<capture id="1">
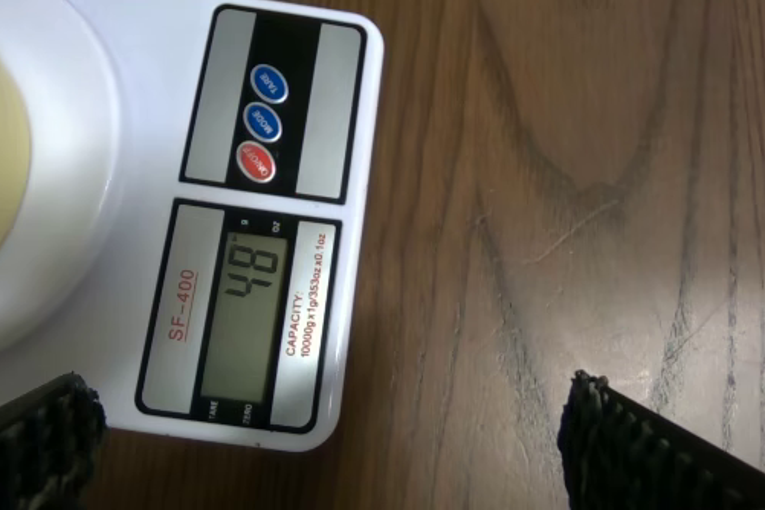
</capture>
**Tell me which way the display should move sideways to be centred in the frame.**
right

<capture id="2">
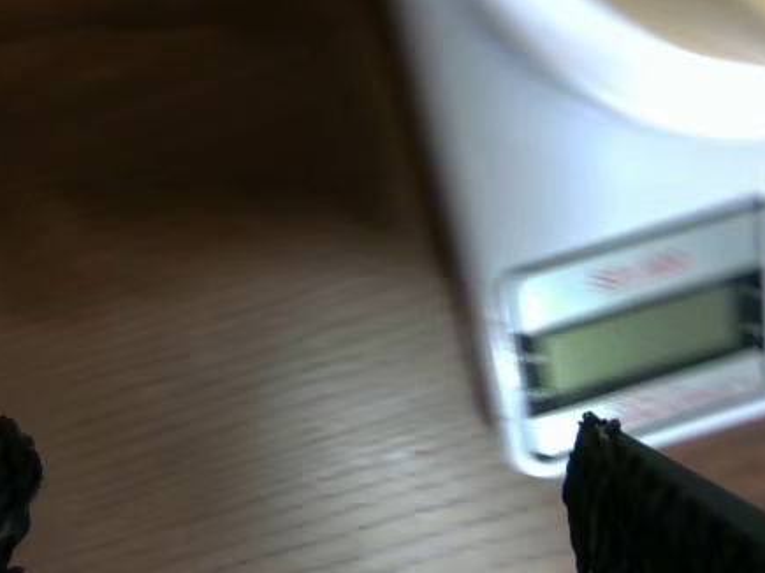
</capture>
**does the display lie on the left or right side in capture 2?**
right

